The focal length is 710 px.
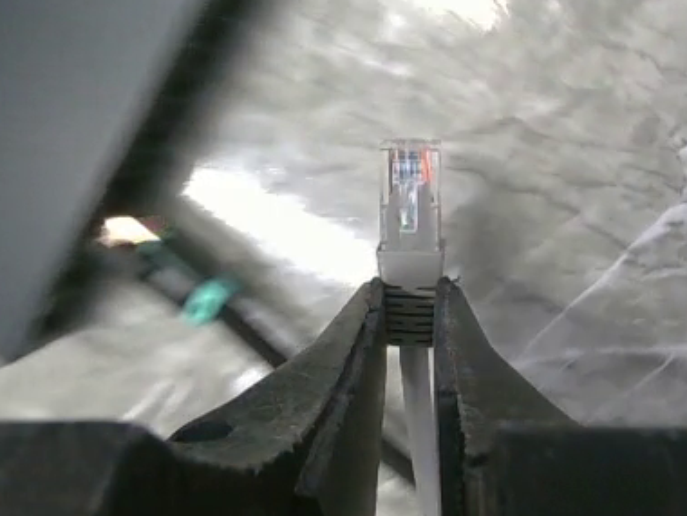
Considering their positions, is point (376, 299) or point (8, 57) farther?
point (8, 57)

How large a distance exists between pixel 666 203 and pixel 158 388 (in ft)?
0.46

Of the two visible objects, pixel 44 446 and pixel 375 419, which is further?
pixel 375 419

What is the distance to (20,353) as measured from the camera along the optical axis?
189mm

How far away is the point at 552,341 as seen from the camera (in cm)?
17.0

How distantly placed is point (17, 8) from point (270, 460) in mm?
139

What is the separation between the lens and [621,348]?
165 mm

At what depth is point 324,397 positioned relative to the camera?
0.294 ft

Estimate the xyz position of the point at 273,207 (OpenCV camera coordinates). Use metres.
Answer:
(-0.017, -0.013, 0.182)

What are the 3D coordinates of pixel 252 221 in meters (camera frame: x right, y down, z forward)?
(-0.023, -0.009, 0.185)

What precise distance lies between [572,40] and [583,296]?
60 mm

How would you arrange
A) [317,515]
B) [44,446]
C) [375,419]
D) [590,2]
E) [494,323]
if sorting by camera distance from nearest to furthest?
1. [44,446]
2. [317,515]
3. [375,419]
4. [590,2]
5. [494,323]

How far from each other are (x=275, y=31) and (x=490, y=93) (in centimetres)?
5.4

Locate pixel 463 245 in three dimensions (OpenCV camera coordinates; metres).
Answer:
(0.029, -0.003, 0.170)

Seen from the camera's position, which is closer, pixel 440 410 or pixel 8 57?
pixel 440 410

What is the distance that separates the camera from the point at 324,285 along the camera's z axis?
183mm

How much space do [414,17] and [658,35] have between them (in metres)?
0.06

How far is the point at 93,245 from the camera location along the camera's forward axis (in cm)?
17.9

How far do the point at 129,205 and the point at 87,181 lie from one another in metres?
0.03

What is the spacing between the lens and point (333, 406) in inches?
3.44

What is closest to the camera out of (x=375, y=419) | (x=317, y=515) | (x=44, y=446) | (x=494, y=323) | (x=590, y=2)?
(x=44, y=446)

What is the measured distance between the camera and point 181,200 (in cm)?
18.9

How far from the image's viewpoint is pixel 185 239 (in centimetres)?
19.1
